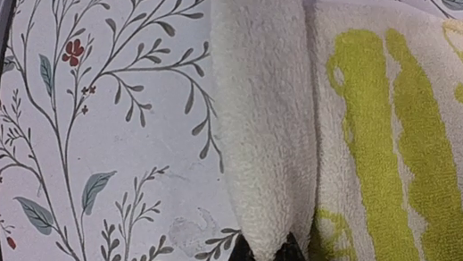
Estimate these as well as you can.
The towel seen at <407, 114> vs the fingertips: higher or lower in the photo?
In the photo, the towel seen at <407, 114> appears higher than the fingertips.
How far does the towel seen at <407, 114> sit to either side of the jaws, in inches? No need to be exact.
Estimate: 2 in to the right.
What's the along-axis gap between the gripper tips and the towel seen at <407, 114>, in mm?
36 mm ahead.
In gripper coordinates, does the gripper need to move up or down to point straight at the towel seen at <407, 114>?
Move the gripper up.
